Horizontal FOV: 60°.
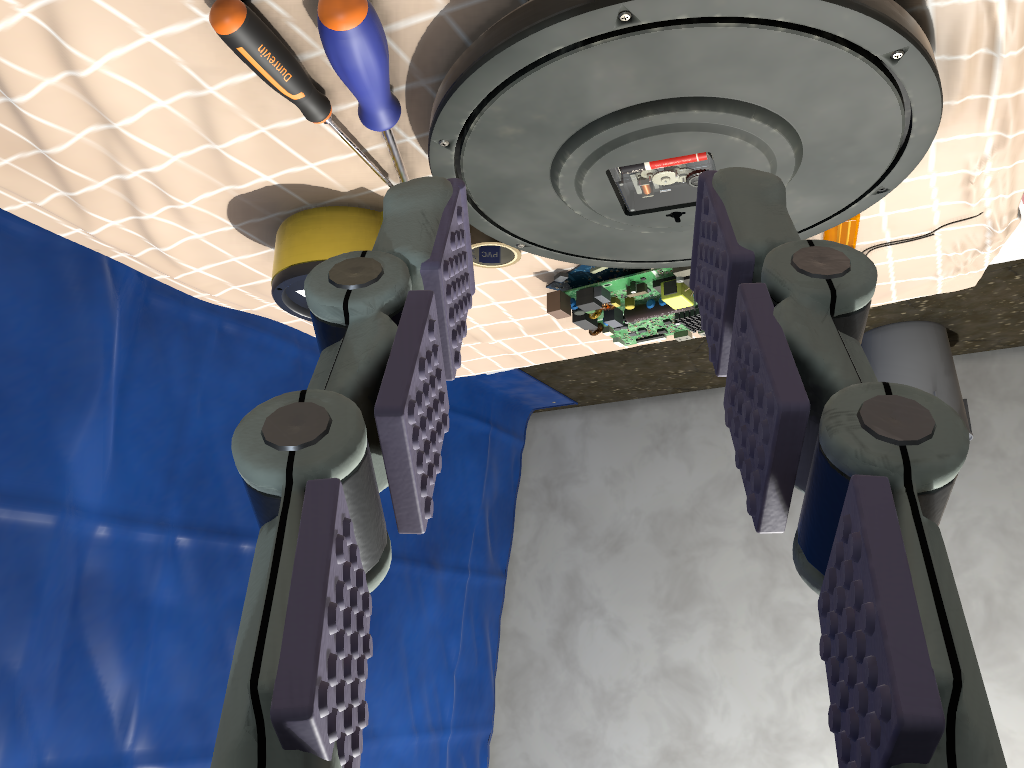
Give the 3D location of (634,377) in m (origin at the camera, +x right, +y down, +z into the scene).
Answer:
(0.346, -0.018, 2.483)

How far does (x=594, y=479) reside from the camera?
268.5 centimetres

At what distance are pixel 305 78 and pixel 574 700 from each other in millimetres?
2345

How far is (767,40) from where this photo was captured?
1.344 feet

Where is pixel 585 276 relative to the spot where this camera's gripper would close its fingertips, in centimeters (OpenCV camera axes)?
(5.0, -7.5, 59.3)

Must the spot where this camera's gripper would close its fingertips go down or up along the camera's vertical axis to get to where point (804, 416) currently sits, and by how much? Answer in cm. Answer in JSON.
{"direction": "down", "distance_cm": 1.9}

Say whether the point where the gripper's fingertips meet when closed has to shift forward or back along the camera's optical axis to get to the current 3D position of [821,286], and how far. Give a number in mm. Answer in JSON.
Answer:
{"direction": "back", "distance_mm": 24}

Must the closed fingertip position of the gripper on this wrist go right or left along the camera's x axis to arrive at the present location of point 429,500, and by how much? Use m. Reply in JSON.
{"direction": "left", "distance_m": 0.022}

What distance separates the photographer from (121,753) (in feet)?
5.093

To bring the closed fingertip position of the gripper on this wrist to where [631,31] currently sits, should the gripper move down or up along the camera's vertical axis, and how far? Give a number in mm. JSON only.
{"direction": "up", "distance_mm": 148}

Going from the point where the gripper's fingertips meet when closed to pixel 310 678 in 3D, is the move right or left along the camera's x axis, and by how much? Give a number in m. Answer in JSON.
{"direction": "left", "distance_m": 0.028}

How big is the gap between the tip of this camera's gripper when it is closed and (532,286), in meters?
0.621

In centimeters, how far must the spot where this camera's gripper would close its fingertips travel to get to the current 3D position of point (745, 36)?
32.1

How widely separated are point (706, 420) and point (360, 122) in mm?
2162

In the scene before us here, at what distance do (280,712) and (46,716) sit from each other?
1.627 m

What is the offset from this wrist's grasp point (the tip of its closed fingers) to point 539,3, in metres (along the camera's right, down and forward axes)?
(0.002, -0.164, 0.273)

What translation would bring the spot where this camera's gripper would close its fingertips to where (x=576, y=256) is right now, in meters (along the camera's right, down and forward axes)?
(0.035, -0.077, 0.496)

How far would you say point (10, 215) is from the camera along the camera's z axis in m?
1.342

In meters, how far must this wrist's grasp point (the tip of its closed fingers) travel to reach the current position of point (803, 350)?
0.042

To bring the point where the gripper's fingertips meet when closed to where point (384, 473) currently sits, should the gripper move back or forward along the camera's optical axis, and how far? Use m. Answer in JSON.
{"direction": "back", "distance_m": 0.019}
